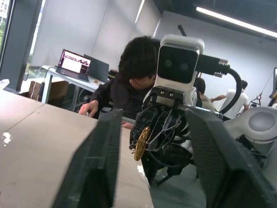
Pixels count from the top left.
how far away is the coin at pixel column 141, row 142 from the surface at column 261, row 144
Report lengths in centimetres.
25.2 centimetres.
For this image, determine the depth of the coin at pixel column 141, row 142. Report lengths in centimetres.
13.5 centimetres.
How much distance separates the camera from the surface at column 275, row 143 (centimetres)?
27.2 centimetres.
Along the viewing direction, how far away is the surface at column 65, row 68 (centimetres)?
154.4 centimetres.
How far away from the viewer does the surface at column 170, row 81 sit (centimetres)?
20.6 centimetres.
